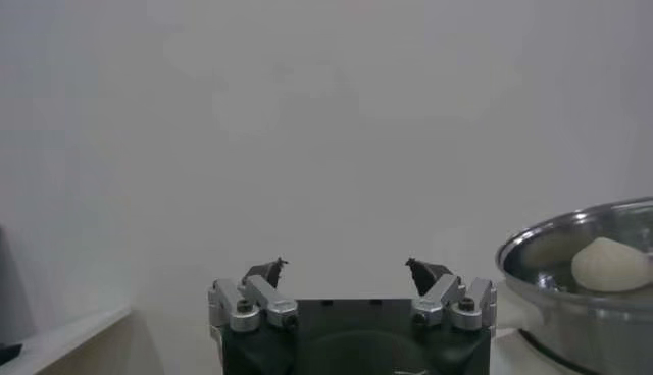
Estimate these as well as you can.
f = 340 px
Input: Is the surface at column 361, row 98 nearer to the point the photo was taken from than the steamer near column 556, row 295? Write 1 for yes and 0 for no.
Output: 0
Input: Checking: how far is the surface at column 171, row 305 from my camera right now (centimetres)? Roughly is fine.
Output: 68 cm.
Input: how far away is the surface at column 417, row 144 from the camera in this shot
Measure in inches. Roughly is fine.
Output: 25 in.
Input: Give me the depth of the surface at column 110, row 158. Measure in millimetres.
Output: 660 mm.
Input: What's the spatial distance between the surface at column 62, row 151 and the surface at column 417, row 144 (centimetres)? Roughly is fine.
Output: 70 cm.
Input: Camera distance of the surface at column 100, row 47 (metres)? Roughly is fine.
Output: 0.64 m.
